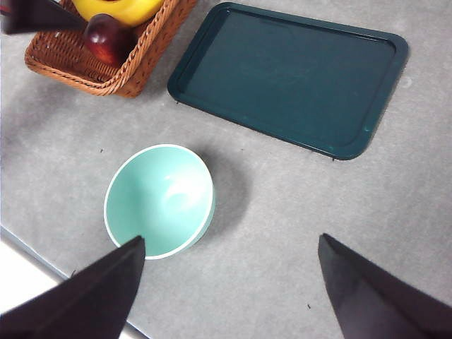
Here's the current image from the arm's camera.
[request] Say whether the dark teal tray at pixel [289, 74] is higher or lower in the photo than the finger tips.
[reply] higher
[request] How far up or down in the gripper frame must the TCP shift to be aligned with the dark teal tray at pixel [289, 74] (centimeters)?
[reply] 3.8 centimeters up
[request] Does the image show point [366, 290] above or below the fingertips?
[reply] below
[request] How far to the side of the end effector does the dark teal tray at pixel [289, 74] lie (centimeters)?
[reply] 7.1 centimeters right
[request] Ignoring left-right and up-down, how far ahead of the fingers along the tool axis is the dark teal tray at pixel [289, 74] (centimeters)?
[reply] 30.0 centimeters
